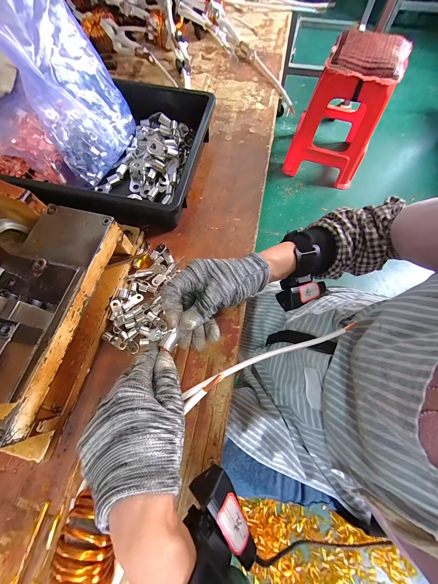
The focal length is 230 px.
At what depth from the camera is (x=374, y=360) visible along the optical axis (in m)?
0.22

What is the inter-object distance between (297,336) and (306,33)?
2.04 metres

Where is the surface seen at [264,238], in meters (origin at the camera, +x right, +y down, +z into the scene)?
(0.231, -0.272, 1.170)

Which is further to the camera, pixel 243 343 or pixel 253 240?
pixel 243 343

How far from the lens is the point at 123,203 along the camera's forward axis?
30.7 centimetres

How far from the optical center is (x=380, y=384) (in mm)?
197

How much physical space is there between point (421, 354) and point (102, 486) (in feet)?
0.83

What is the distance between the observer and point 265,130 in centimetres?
44.1

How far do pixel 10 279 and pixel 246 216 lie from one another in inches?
12.24

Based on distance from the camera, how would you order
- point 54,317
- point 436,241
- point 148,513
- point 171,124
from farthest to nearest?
point 171,124 > point 436,241 > point 54,317 > point 148,513

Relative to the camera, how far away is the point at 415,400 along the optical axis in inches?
6.20

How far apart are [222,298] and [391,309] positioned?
173mm

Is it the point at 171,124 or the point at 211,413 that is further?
the point at 171,124

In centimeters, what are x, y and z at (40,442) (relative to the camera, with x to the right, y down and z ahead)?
(-19.6, 16.6, 25.1)

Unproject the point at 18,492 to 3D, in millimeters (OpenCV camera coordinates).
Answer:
(-219, 219, 250)

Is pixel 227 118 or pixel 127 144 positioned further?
pixel 227 118

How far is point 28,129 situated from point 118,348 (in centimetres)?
38.4

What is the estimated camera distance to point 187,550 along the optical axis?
0.495 feet

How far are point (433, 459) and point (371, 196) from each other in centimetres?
196.0

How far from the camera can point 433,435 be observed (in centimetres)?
17.0

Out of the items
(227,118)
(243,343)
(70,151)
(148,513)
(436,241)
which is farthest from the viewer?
(243,343)

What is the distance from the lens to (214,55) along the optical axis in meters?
0.51

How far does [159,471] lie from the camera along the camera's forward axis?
161 millimetres
